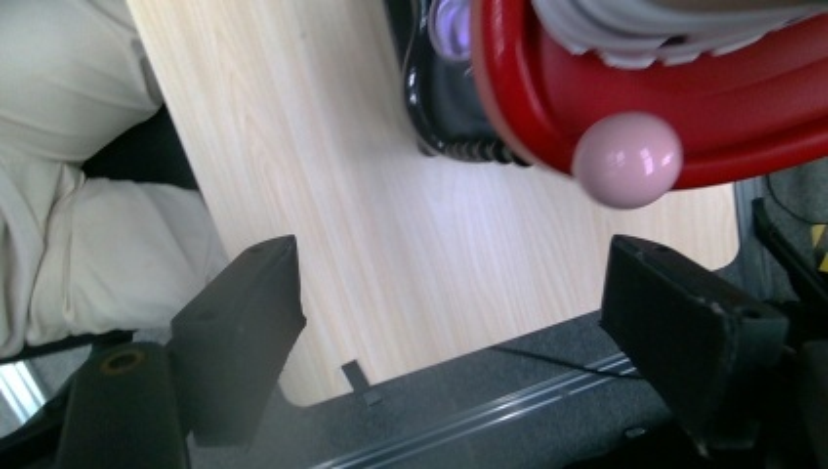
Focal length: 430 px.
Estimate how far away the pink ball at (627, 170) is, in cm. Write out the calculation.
Real size ≈ 3.0 cm
Edges: (627, 112), (627, 208)
Apparent size = 208 − 112 = 96 px
Distance from the camera = focal length × real size ÷ apparent size = 430 × 3.0 ÷ 96 = 13.4 cm
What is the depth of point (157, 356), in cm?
6.4
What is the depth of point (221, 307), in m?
0.069
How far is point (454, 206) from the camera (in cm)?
48.0
